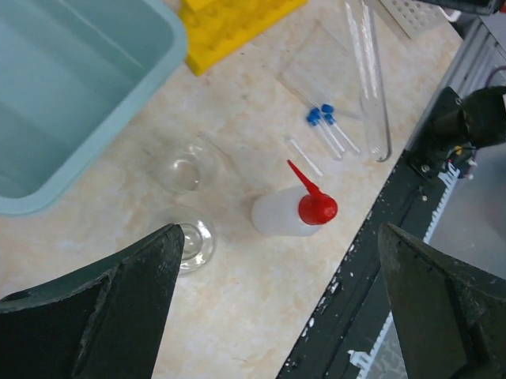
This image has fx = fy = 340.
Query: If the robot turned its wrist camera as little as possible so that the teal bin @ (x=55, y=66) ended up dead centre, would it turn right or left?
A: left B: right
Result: A
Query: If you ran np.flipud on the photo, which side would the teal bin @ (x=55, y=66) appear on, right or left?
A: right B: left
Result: B
